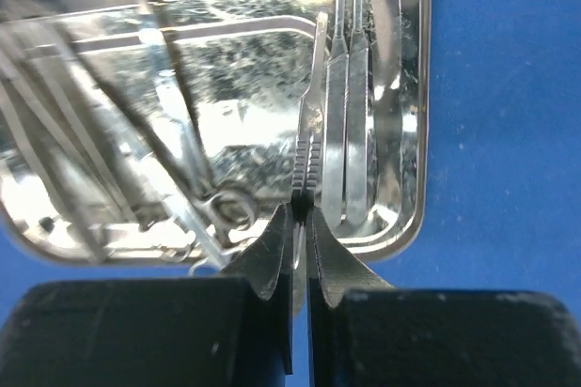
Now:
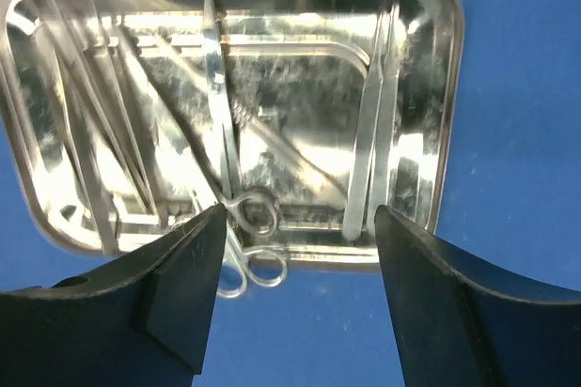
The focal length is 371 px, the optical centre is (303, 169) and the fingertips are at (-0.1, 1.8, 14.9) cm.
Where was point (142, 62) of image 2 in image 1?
[84, 62]
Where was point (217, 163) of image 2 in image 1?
[182, 162]
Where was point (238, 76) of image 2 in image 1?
[187, 66]
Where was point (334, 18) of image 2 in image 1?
out of view
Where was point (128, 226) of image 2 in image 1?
[112, 233]
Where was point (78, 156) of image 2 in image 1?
[43, 167]
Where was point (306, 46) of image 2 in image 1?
[255, 24]
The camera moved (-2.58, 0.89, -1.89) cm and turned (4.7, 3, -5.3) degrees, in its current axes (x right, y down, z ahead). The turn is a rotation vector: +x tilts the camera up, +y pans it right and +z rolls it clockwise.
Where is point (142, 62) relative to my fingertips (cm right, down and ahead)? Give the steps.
Match in image 1: (84, 62)
Lens distortion: small
Without the rotation = (84, 62) rotated by (-4.7, -3, 5.3) degrees = (72, 71)
Parallax in x = 72 - 142 = -70 px
Pixels from centre = 72 - 303 = -231 px
Depth = (focal length * move right - pixels from centre * move ahead) / parallax = (371 * (-2.58) - (-231) * (-1.89)) / (-70) = (-957.18 - 436.59) / (-70) = -1393.77 / (-70) = 19.9 cm
Right of the camera = (x - centre x) * depth / focal length = (142 - 303) * 19.9 / 371 = -8.6 cm
Down from the camera = (y - centre y) * depth / focal length = (62 - 169) * 19.9 / 371 = -5.7 cm
From the fingertips = (right, down, depth) - fingertips = (-8.6, -5.7, 19.9) - (-0.1, 1.8, 14.9) = (-8.5, -7.5, 5.0) cm
Between the fingers? no
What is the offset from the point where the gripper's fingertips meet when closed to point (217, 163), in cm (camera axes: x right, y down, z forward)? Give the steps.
Match in image 1: (182, 162)
Lens distortion: small
Without the rotation = (182, 162) rotated by (-4.7, -3, 5.3) degrees = (160, 180)
Parallax in x = 160 - 217 = -57 px
Pixels from centre = 160 - 303 = -143 px
Depth = (focal length * move right - pixels from centre * move ahead) / parallax = (371 * (-2.58) - (-143) * (-1.89)) / (-57) = (-957.18 - 270.27) / (-57) = -1227.45 / (-57) = 21.5 cm
Right of the camera = (x - centre x) * depth / focal length = (217 - 303) * 21.5 / 371 = -5.0 cm
Down from the camera = (y - centre y) * depth / focal length = (163 - 169) * 21.5 / 371 = -0.3 cm
From the fingertips = (right, down, depth) - fingertips = (-5.0, -0.3, 21.5) - (-0.1, 1.8, 14.9) = (-4.9, -2.1, 6.6) cm
Between the fingers? no
